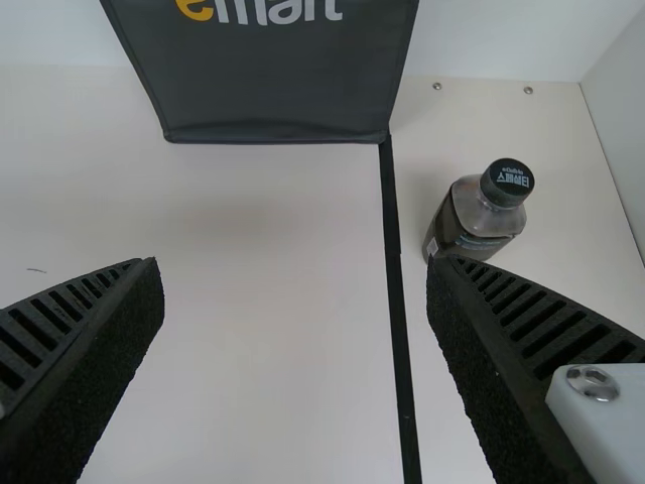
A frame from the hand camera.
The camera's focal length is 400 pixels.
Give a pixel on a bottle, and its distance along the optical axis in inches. (476, 215), 13.9in
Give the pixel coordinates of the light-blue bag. This photo doesn't show any light-blue bag.
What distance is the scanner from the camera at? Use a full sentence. I can't tell, because I don't see any scanner.
